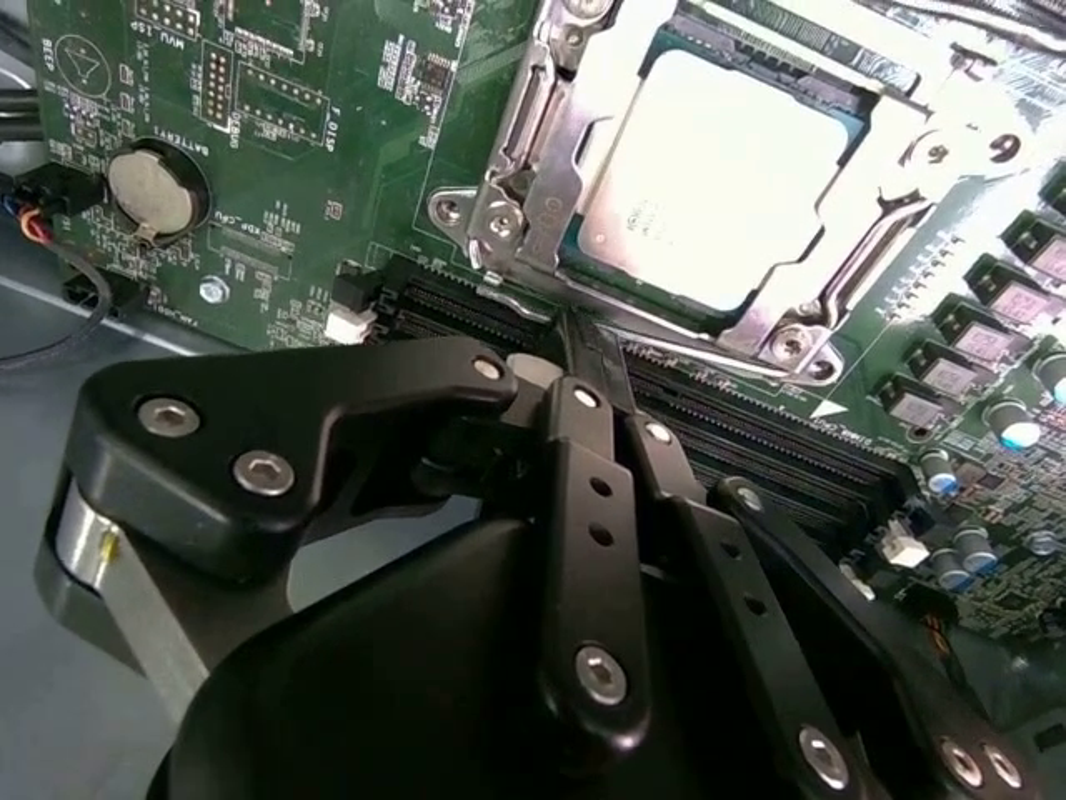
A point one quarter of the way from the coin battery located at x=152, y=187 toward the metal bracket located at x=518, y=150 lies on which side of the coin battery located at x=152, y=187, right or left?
Right.
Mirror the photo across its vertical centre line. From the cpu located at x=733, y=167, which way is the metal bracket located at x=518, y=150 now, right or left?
Right.
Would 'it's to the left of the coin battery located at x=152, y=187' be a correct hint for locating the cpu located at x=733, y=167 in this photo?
No.
